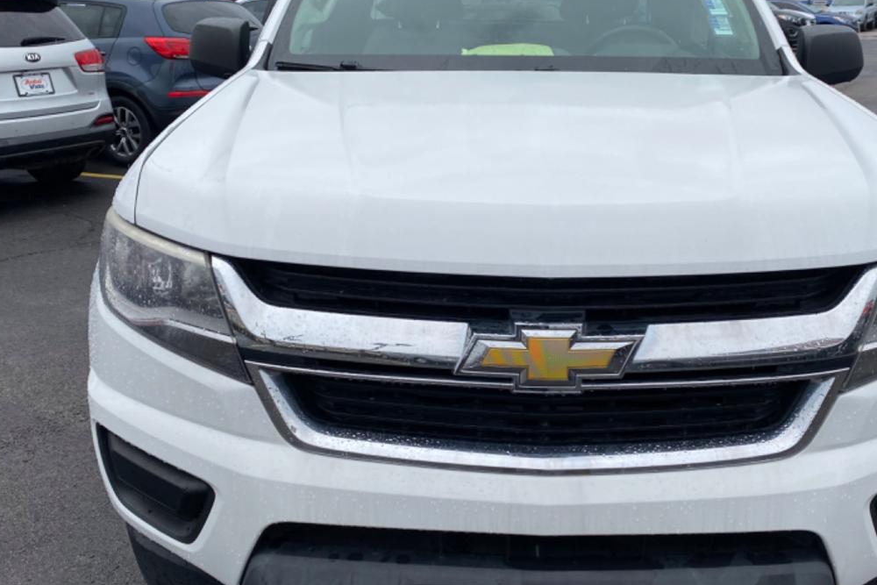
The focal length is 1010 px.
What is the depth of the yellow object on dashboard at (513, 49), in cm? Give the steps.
Edge pixels: (461, 49), (552, 49)
Physical size: about 27.6 cm
Size in the image = 552 - 461 = 91 px
Depth = focal length * physical size / size in the image = 1010 * 27.6 / 91 = 306.3 cm
